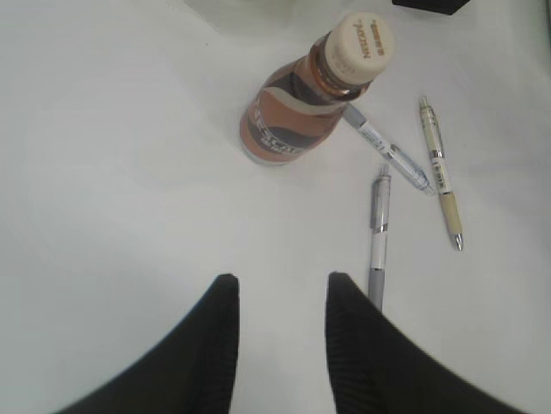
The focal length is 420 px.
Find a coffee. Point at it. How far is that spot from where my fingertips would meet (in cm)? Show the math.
Where the fingertips would meet: at (283, 304), depth ~ 12.0 cm
Coffee: at (301, 113), depth ~ 25.6 cm
Forward = object depth - fingertip depth = 25.6 - 12.0 = 13.6 cm
Right of the fingertips ~ 1.4 cm
Down from the fingertips ~ -8.0 cm
Distance = sqrt(forward**2 + right**2 + down**2) = sqrt(13.6**2 + 1.4**2 + (-8.0)**2) = 15.8 cm
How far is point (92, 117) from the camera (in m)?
0.317
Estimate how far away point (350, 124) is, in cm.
38.6
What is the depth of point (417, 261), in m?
0.387
